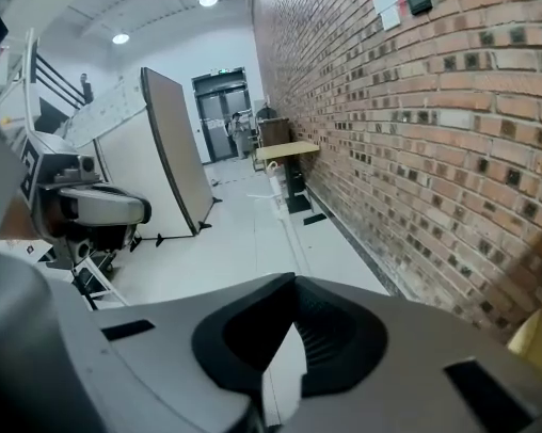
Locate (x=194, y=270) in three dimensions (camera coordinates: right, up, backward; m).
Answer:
(-0.678, -0.487, -1.382)

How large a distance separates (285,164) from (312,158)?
0.377 meters

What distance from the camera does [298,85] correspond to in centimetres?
143.4

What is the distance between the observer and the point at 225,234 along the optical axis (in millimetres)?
1774

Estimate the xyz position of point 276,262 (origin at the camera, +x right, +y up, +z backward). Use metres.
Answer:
(0.043, -0.375, -1.296)

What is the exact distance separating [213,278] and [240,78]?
5.618 m

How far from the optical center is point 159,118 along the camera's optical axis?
1.249 meters

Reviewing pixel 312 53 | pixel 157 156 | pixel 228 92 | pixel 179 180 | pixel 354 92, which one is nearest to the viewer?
pixel 354 92

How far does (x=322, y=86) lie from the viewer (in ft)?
3.116

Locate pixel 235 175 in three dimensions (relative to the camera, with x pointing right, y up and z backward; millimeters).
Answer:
(-858, 953, -3706)

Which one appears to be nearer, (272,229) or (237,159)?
(272,229)

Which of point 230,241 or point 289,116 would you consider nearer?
point 230,241

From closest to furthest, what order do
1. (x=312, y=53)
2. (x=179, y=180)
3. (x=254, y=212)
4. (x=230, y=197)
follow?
1. (x=312, y=53)
2. (x=179, y=180)
3. (x=254, y=212)
4. (x=230, y=197)

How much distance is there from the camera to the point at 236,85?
13.604ft

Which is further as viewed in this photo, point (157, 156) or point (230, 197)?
point (230, 197)

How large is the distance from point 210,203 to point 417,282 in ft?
8.254

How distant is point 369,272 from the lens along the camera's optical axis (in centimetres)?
98.7

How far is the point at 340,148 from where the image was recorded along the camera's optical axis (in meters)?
1.024

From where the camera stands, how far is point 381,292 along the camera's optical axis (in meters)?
0.841

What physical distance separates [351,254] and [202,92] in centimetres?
605.3

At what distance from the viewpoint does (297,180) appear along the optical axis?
2.206 metres

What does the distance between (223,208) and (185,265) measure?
105.7 centimetres

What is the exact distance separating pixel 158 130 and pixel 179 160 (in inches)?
17.10
